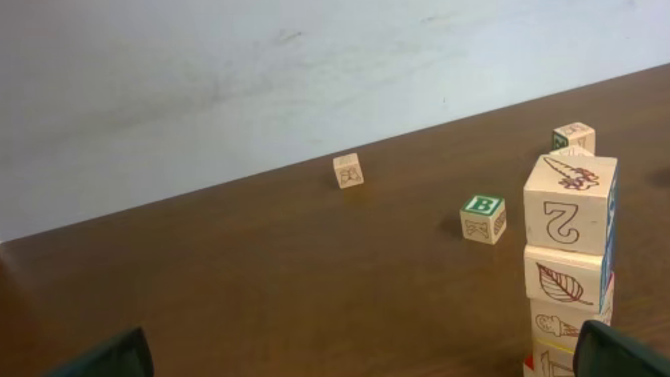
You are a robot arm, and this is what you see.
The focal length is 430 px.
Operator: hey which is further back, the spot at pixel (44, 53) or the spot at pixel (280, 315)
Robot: the spot at pixel (44, 53)
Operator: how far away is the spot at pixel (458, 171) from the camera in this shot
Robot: 49.2 centimeters
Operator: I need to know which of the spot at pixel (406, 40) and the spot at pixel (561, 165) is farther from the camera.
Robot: the spot at pixel (406, 40)
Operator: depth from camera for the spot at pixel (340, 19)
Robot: 55.1 centimeters
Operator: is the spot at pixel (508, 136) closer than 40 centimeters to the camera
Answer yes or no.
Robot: no
